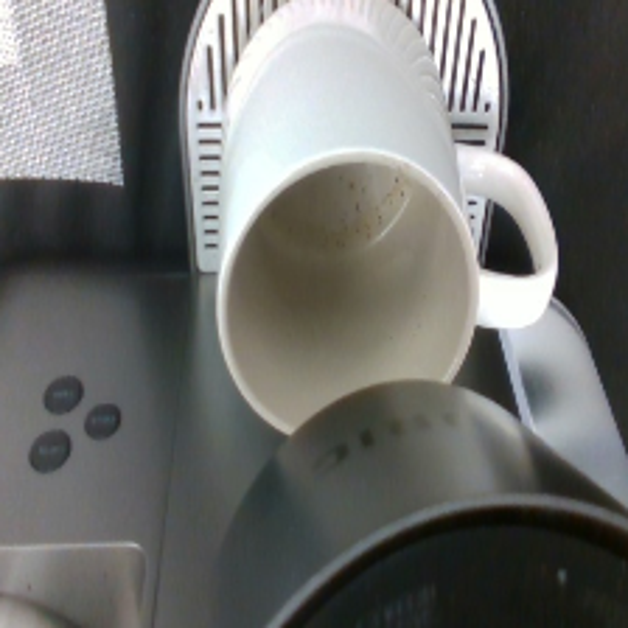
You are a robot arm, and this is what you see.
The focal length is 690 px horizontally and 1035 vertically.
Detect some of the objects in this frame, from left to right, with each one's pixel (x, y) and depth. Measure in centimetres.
- gray coffee machine: [130, 449], 28.8 cm
- white mug: [349, 264], 33.1 cm

